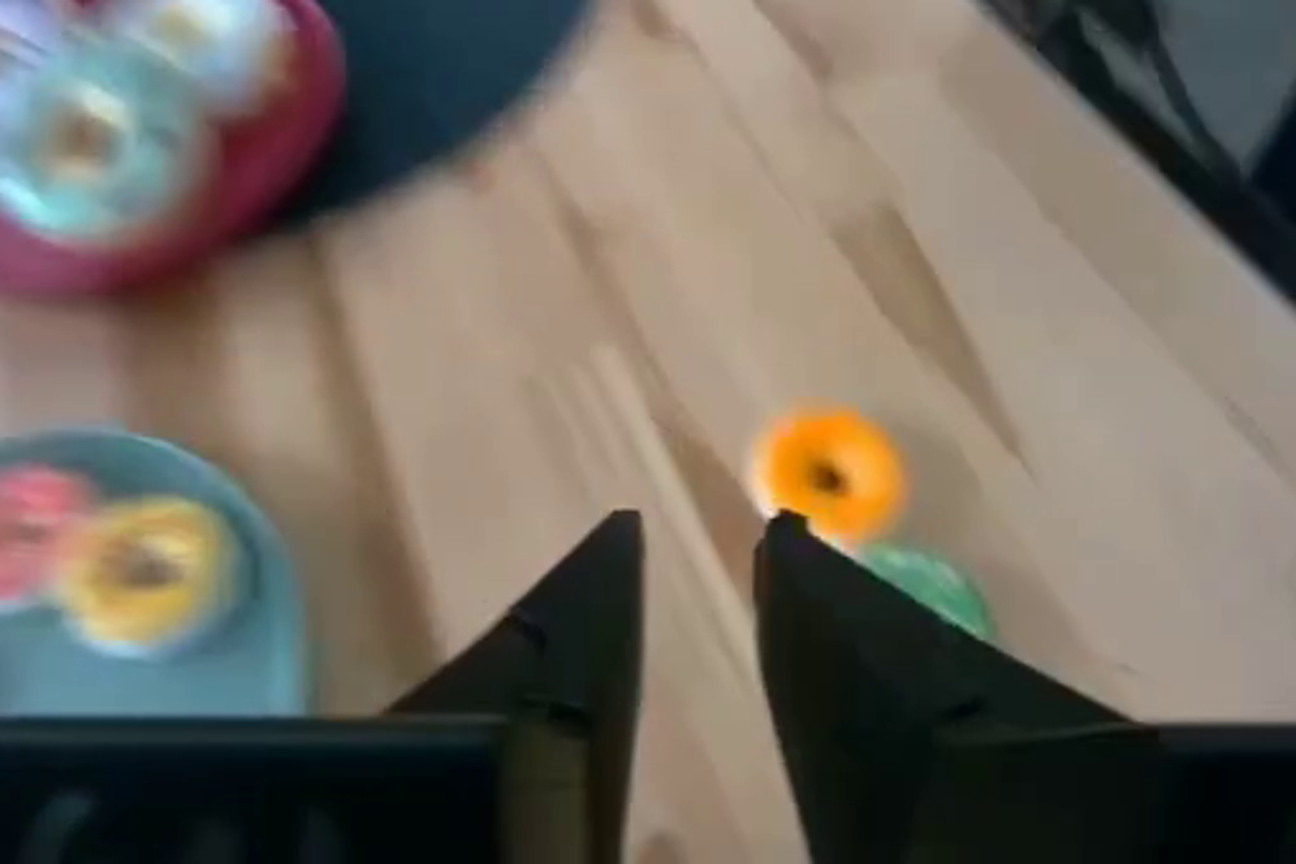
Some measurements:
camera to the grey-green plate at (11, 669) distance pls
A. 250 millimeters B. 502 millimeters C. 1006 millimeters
A
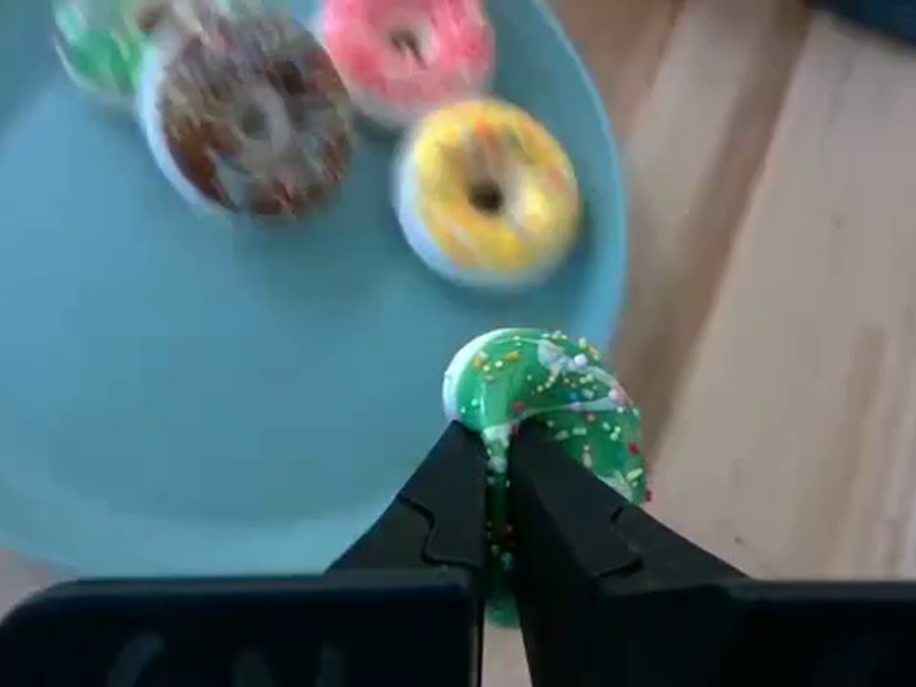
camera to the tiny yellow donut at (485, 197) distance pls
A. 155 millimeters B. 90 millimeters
A
